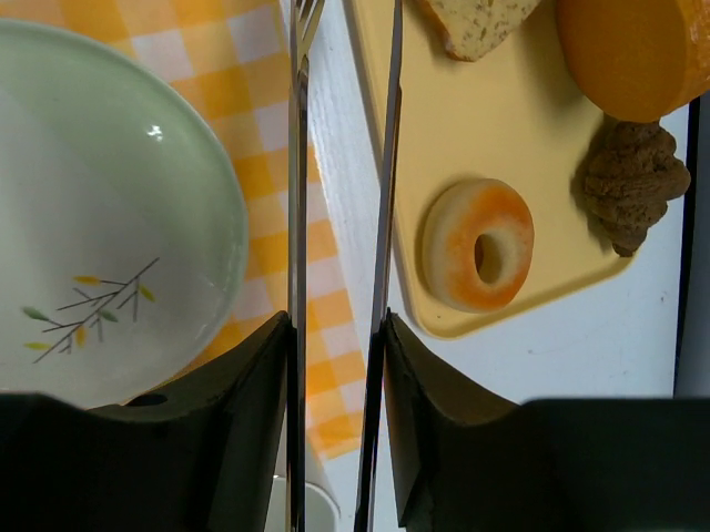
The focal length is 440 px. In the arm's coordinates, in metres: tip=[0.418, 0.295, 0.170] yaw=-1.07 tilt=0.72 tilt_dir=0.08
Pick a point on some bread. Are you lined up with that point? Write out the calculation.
Bread: at (472, 27)
Going straight down, the gripper lands at: (271, 247)
Error right in the image ≈ 0.121 m
Error up in the image ≈ 0.134 m
Image right, in the arm's axes = (cos(yaw), sin(yaw)) = (cos(-1.07), sin(-1.07)) = (0.480, -0.877)
Image up, in the arm's axes = (-sin(yaw), cos(yaw)) = (0.877, 0.480)
Move = error right × image right + error up × image up = 0.121 × (0.480, -0.877) + 0.134 × (0.877, 0.480) = (0.176, -0.042) m
Goal = tip + move = (0.418, 0.295) + (0.176, -0.042) = (0.594, 0.253) m
Length of the move = √(0.176² + (-0.042)²) = 0.181 m
Lined up (within 0.02 m)? 0.181 ≥ 0.02, so no
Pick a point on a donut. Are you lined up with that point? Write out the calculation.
Donut: at (479, 233)
Going straight down, the gripper lands at: (271, 247)
Error right in the image ≈ 0.135 m
Error up in the image ≈ 0.008 m
Image right, in the arm's axes = (cos(yaw), sin(yaw)) = (cos(-1.07), sin(-1.07)) = (0.480, -0.877)
Image up, in the arm's axes = (-sin(yaw), cos(yaw)) = (0.877, 0.480)
Move = error right × image right + error up × image up = 0.135 × (0.480, -0.877) + 0.008 × (0.877, 0.480) = (0.072, -0.115) m
Goal = tip + move = (0.418, 0.295) + (0.072, -0.115) = (0.490, 0.180) m
Length of the move = √(0.072² + (-0.115)²) = 0.136 m
Lined up (within 0.02 m)? 0.136 ≥ 0.02, so no
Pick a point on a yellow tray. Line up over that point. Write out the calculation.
Yellow tray: at (506, 116)
Going straight down, the gripper lands at: (271, 247)
Error right in the image ≈ 0.172 m
Error up in the image ≈ 0.087 m
Image right, in the arm's axes = (cos(yaw), sin(yaw)) = (cos(-1.07), sin(-1.07)) = (0.480, -0.877)
Image up, in the arm's axes = (-sin(yaw), cos(yaw)) = (0.877, 0.480)
Move = error right × image right + error up × image up = 0.172 × (0.480, -0.877) + 0.087 × (0.877, 0.480) = (0.159, -0.109) m
Goal = tip + move = (0.418, 0.295) + (0.159, -0.109) = (0.577, 0.186) m
Length of the move = √(0.159² + (-0.109)²) = 0.193 m
Lined up before the move (within 0.02 m)? 0.193 ≥ 0.02, so no
